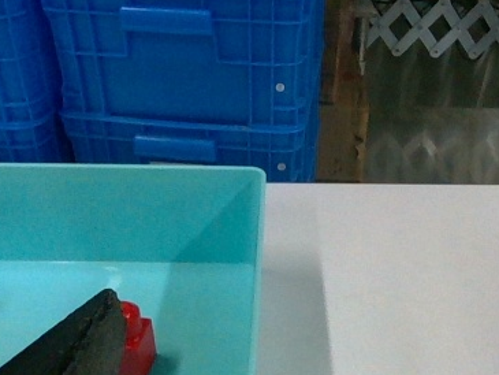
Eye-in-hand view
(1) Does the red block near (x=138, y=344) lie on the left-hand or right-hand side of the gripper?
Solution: Left
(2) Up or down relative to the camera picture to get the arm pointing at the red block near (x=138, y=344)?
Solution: Down
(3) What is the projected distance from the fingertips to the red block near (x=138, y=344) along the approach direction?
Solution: 199 millimetres
